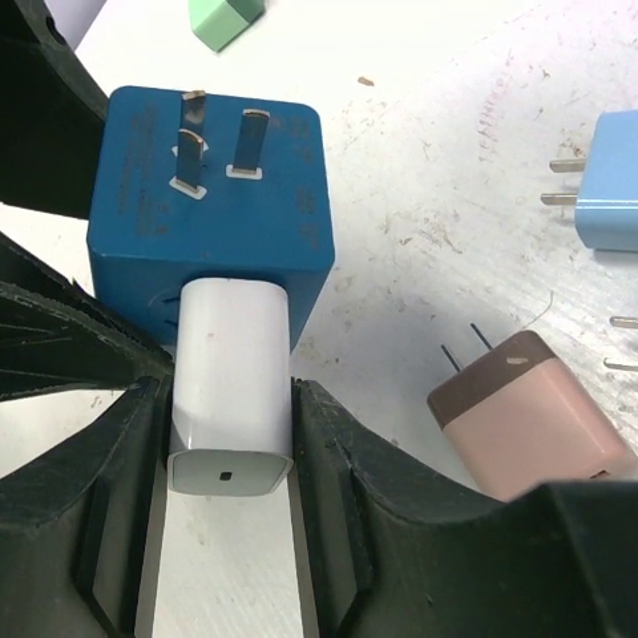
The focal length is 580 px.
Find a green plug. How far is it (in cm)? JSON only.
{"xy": [221, 29], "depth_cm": 38.2}
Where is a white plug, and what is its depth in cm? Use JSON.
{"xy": [229, 445], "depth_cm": 11.7}
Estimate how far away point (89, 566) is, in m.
0.067
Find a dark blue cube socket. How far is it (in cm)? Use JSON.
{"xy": [170, 238], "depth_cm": 13.6}
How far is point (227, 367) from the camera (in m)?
0.126
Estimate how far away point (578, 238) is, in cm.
18.5
